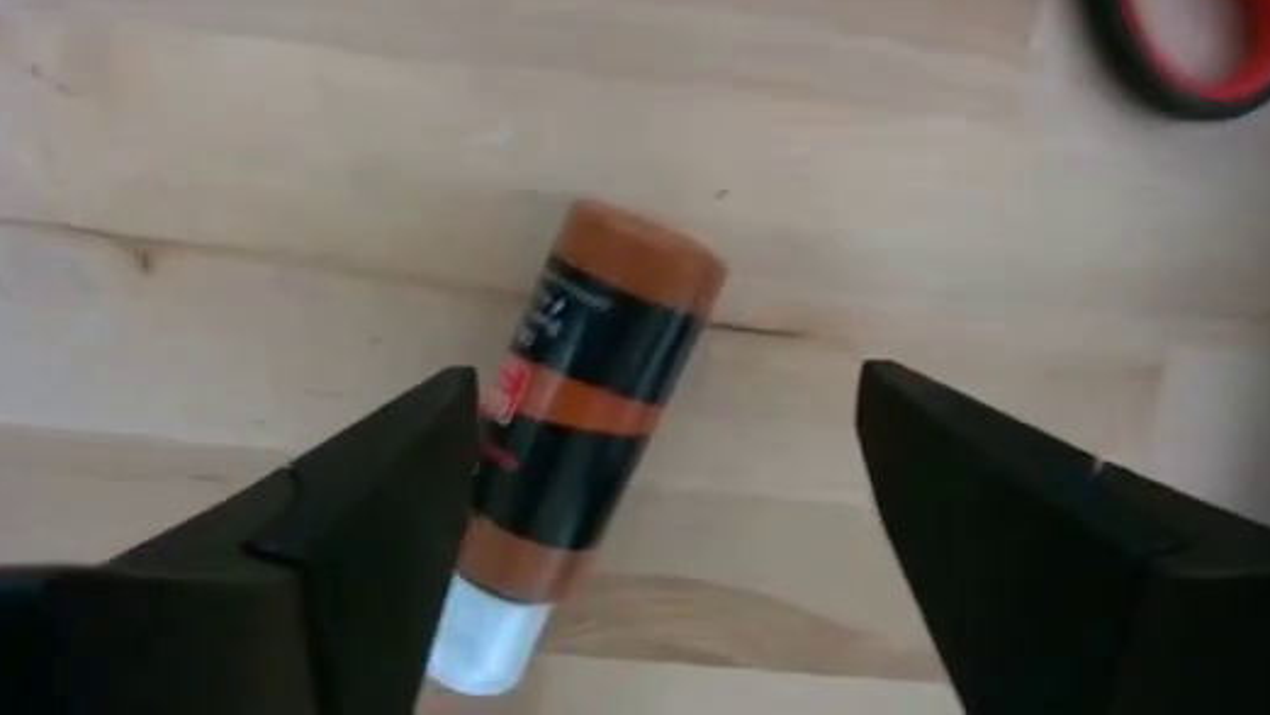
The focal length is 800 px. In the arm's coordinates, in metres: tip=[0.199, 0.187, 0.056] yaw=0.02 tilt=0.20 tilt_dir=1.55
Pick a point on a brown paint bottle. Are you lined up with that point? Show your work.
Brown paint bottle: pixel (611, 324)
Spot straight below the gripper: (667, 331)
Offset right in the picture ≈ -0.010 m
Offset up in the picture ≈ 0.001 m
Picture right, in the arm's axes = (cos(yaw), sin(yaw)) = (cos(0.02), sin(0.02)) = (1.000, 0.020)
Picture up, in the arm's axes = (-sin(yaw), cos(yaw)) = (-0.020, 1.000)
Move = offset right × picture right + offset up × picture up = -0.010 × (1.000, 0.020) + 0.001 × (-0.020, 1.000) = (-0.010, 0.001) m
Target = tip + move = (0.199, 0.187) + (-0.010, 0.001) = (0.189, 0.188) m
Distance to move = √((-0.010)² + 0.001²) = 0.010 m
Lined up (within 0.02 m)? 0.010 < 0.02, so yes
